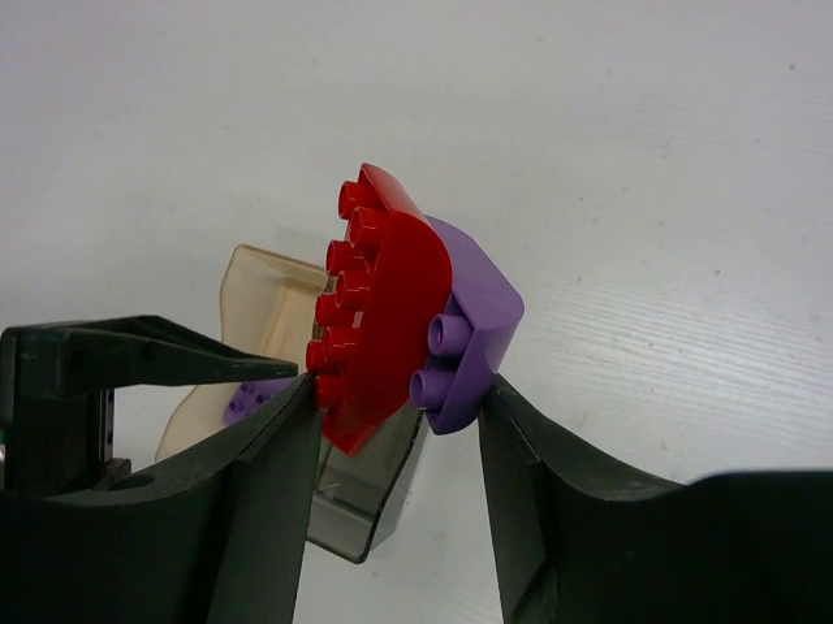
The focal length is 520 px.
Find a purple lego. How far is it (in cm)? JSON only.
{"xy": [470, 337], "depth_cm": 11.1}
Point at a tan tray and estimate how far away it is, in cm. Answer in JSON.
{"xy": [270, 291], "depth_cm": 41.3}
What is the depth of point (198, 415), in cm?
40.8
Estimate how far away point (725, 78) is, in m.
0.35
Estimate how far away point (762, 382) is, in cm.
31.3
